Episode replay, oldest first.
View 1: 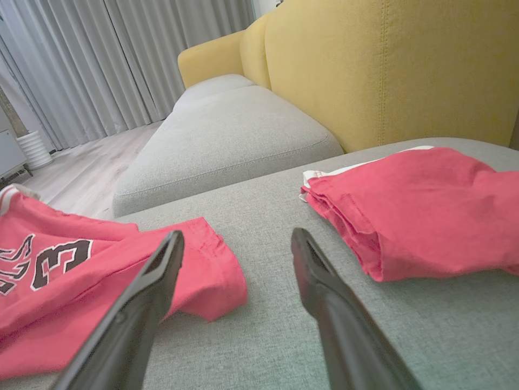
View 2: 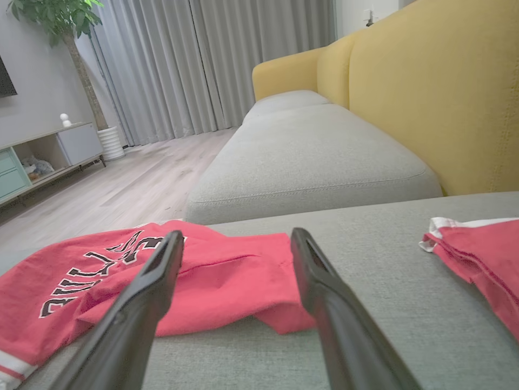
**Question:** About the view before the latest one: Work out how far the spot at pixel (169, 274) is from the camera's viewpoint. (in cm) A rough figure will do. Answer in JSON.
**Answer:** {"value_cm": 9}

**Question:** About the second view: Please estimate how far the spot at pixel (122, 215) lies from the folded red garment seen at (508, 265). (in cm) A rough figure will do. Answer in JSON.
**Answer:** {"value_cm": 162}

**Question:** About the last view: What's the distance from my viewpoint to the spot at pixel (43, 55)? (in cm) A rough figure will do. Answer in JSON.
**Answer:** {"value_cm": 255}

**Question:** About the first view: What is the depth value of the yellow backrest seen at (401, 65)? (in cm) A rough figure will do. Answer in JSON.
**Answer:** {"value_cm": 49}

